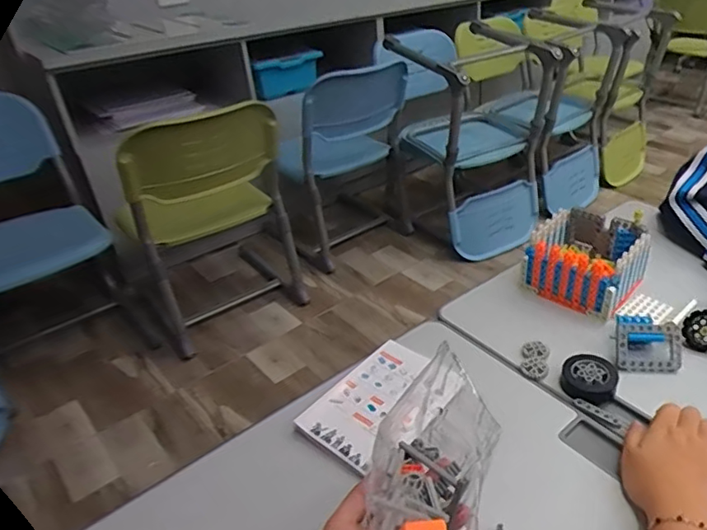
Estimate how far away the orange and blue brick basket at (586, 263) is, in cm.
74.9
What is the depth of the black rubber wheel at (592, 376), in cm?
61.1
